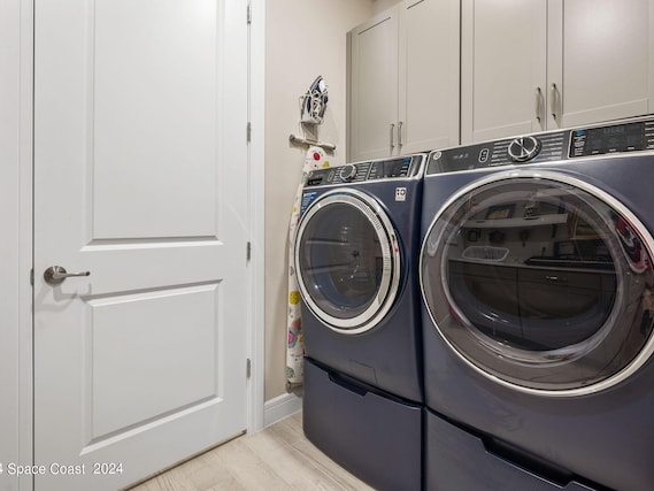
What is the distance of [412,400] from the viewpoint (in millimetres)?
1218

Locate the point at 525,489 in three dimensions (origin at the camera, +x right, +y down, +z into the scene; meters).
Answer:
(0.56, 0.69, 0.93)

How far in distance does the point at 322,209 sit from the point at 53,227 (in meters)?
0.99

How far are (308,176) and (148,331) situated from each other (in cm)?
102

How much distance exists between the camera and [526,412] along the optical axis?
0.93 meters

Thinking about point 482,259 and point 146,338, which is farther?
point 146,338

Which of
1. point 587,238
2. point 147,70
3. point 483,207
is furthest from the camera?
point 147,70

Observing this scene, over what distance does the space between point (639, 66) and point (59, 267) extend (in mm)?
2115

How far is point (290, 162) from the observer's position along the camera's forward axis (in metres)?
1.85

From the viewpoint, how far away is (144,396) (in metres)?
1.37

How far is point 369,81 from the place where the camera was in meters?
1.97

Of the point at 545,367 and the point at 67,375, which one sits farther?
the point at 67,375

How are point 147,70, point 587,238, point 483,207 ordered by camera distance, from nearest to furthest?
point 587,238 < point 483,207 < point 147,70

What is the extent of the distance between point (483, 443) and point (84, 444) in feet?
4.61

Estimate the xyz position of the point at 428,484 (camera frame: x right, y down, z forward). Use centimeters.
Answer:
(36, 84, 116)

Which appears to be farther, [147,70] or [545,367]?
[147,70]

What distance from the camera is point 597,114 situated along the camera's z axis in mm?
1200

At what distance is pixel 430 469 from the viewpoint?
45.4 inches

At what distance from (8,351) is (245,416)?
102 centimetres

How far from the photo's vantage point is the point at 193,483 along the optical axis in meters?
1.36

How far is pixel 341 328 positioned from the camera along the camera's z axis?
137cm

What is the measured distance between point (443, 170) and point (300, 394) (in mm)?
1488

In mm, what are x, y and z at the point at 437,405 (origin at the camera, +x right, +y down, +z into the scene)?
(382, 552, 1143)
